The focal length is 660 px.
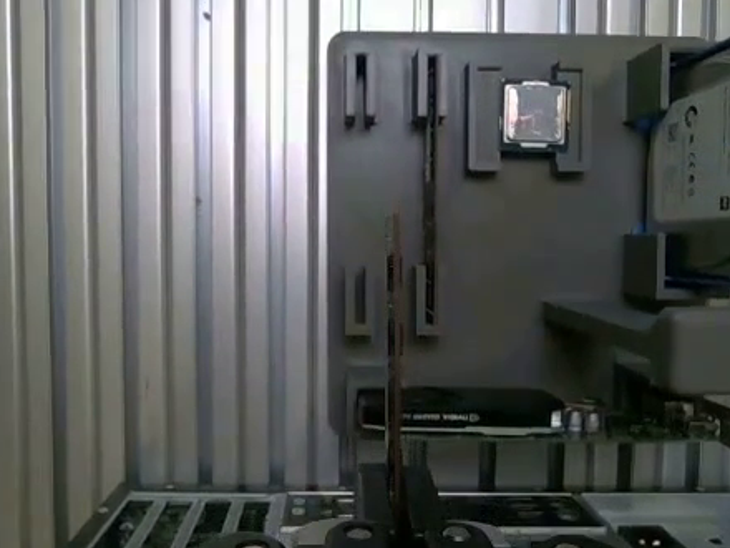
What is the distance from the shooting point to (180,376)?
0.352 metres

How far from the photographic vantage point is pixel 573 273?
0.358 metres

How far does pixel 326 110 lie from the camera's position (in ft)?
1.153

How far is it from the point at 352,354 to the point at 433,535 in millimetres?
234

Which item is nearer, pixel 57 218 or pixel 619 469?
pixel 57 218

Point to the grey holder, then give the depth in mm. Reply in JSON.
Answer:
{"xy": [496, 293], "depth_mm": 356}

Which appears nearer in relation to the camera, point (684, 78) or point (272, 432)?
point (684, 78)

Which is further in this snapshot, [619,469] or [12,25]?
[619,469]

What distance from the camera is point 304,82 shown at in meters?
0.350

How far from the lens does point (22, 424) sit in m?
0.348

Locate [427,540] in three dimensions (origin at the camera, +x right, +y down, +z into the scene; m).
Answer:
(0.011, 0.049, 0.119)

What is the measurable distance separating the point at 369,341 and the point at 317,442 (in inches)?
2.50

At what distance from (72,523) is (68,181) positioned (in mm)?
186

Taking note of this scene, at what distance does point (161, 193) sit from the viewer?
0.348 meters

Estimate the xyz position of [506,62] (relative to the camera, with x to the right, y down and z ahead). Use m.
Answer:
(0.075, -0.111, 0.348)

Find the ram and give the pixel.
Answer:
(392,341)

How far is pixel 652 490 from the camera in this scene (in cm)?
37.3

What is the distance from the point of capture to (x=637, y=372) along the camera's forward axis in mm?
343

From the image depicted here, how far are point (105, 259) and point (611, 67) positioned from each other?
29.0cm
